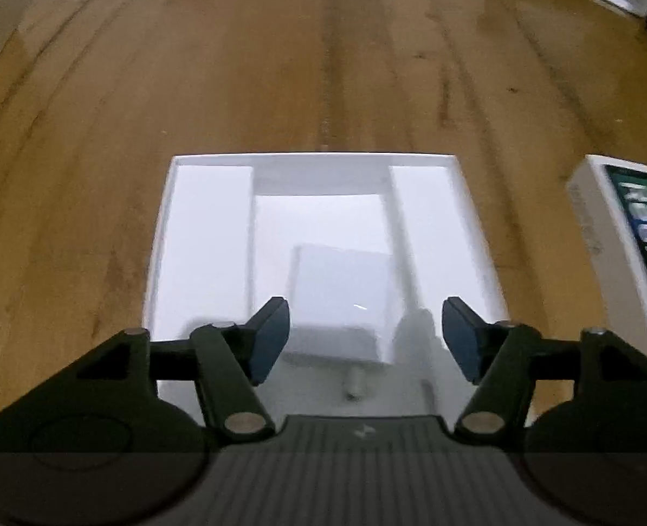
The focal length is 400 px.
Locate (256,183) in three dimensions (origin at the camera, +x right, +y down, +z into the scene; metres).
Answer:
(-0.043, -0.049, 0.248)

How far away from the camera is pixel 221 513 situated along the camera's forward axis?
0.05m

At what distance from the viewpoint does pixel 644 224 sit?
0.22 metres

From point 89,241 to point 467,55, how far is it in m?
0.40

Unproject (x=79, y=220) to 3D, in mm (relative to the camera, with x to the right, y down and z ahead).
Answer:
(-169, -24, 242)

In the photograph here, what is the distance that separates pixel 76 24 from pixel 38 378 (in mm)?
431

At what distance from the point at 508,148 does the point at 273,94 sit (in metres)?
0.20

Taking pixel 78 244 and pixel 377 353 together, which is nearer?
pixel 377 353

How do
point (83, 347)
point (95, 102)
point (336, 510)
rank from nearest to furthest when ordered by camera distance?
1. point (336, 510)
2. point (83, 347)
3. point (95, 102)

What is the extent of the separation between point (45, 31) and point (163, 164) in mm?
349

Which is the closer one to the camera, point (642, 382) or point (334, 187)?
point (642, 382)

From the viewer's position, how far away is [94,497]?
46 mm

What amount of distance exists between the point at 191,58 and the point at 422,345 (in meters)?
0.32

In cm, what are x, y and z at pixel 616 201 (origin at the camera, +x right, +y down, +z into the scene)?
(20.5, -3.8, 22.9)

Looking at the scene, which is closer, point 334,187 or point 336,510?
point 336,510

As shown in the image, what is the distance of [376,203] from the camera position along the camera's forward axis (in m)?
0.26

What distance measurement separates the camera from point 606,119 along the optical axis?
345 mm

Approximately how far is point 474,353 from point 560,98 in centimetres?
38.0

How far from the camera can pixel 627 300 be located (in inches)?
8.22

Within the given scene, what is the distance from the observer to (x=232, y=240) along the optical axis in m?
0.21

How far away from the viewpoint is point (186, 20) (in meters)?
0.37

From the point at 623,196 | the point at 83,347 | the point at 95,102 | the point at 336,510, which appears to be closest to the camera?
the point at 336,510

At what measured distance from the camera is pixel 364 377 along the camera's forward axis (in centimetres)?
20.4
